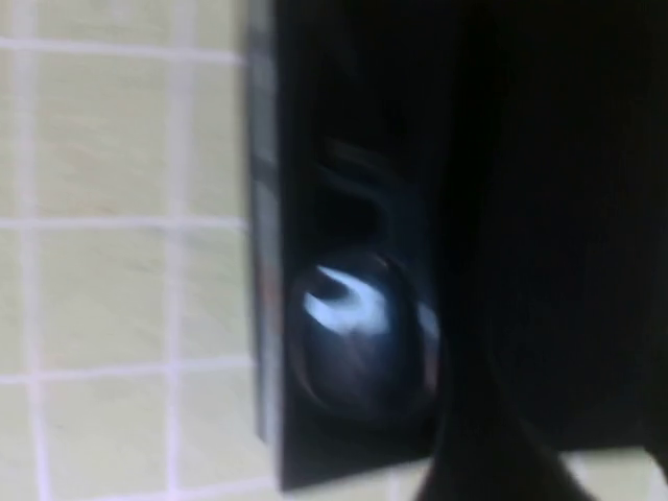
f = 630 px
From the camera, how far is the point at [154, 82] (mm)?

The depth is 171 millimetres.

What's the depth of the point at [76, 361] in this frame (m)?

Close to 0.189 metres.

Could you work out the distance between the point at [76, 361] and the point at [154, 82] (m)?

~0.084 metres

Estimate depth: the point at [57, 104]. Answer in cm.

Maybe 16.7 centimetres.

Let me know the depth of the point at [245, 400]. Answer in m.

The camera is 0.213 metres from the point at [245, 400].

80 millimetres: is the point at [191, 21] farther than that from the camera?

yes

